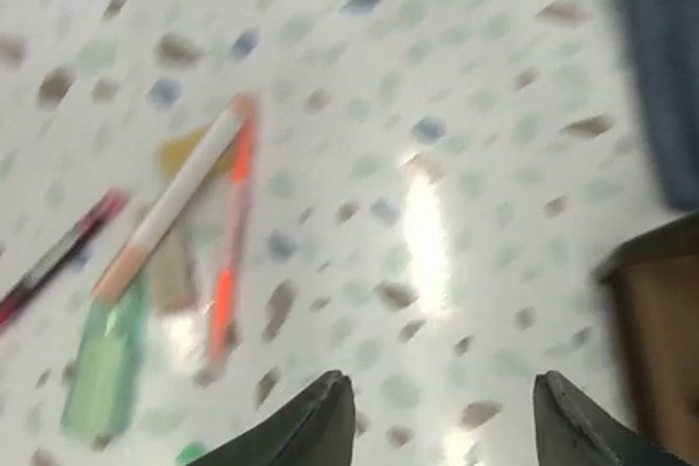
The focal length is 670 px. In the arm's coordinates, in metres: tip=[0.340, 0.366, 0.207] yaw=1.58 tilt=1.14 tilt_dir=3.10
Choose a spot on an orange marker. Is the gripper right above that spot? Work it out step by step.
Orange marker: at (242, 164)
Spot straight below the gripper: (405, 441)
Gap right in the image ≈ -0.089 m
Gap up in the image ≈ 0.142 m
Image right, in the arm's axes = (cos(yaw), sin(yaw)) = (cos(1.58), sin(1.58)) = (-0.009, 1.000)
Image up, in the arm's axes = (-sin(yaw), cos(yaw)) = (-1.000, -0.009)
Move = gap right × image right + gap up × image up = -0.089 × (-0.009, 1.000) + 0.142 × (-1.000, -0.009) = (-0.141, -0.090) m
Target = tip + move = (0.340, 0.366) + (-0.141, -0.090) = (0.199, 0.276) m
Length of the move = √((-0.141)² + (-0.090)²) = 0.167 m
Lined up (within 0.02 m)? 0.167 ≥ 0.02, so no
